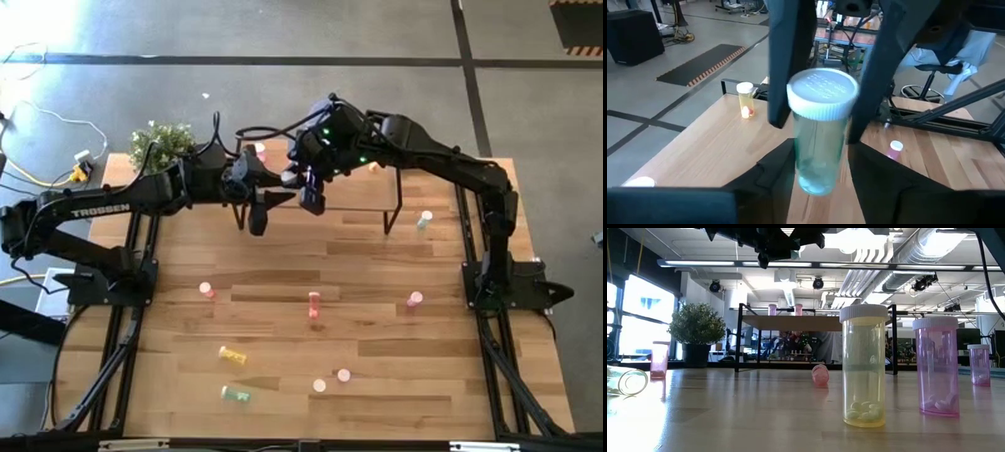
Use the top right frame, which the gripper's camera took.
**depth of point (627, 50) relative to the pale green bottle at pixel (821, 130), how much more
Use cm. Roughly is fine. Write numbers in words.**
Two hundred forty-six centimetres

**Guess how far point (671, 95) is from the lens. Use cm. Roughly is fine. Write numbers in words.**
Two hundred twelve centimetres

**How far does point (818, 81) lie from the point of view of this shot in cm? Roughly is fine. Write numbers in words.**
Eight centimetres

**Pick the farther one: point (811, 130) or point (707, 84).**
Point (707, 84)

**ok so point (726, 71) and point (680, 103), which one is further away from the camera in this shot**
Point (726, 71)

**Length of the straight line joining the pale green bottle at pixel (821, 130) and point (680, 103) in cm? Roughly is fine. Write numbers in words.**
Two hundred thirty-four centimetres

